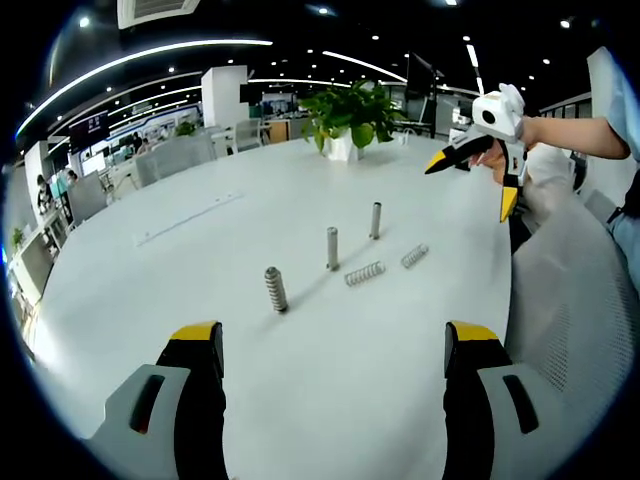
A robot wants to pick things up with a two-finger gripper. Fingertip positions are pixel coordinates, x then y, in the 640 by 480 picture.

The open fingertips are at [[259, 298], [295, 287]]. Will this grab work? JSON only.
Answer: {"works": true}

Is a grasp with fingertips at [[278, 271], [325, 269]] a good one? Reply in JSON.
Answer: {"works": false, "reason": "misses"}

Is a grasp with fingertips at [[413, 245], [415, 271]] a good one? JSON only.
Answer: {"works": false, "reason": "slips"}

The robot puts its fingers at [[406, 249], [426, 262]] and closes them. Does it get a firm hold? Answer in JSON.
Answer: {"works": true}

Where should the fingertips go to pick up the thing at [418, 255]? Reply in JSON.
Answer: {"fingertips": [[405, 251], [424, 263]]}

